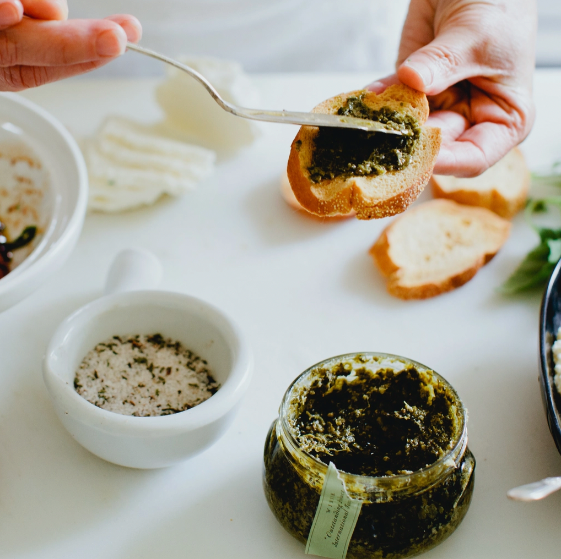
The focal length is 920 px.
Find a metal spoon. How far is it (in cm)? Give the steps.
Location: (275, 114)
Edge pixels: (127, 47), (407, 134)
Apparent size = √((407 − 127)² + (134 − 47)²) = 293 px
Real size ≈ 11.8 cm
Depth = focal length × real size ÷ apparent size = 920 × 11.8 ÷ 293 = 37.1 cm
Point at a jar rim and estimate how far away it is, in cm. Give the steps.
Location: (383, 480)
Edge pixels: (280, 406), (459, 462)
Apparent size = √((459 − 280)² + (462 − 406)²) = 188 px
Real size ≈ 7.4 cm
Depth = focal length × real size ÷ apparent size = 920 × 7.4 ÷ 188 = 36.2 cm
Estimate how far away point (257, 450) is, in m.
0.43
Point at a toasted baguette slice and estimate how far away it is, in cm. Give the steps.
Location: (368, 186)
Edge pixels: (300, 202), (438, 129)
Apparent size = √((438 − 300)² + (202 − 129)²) = 156 px
Real size ≈ 6.7 cm
Depth = focal length × real size ÷ apparent size = 920 × 6.7 ÷ 156 = 39.5 cm
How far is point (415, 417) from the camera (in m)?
0.39
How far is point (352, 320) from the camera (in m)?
0.51
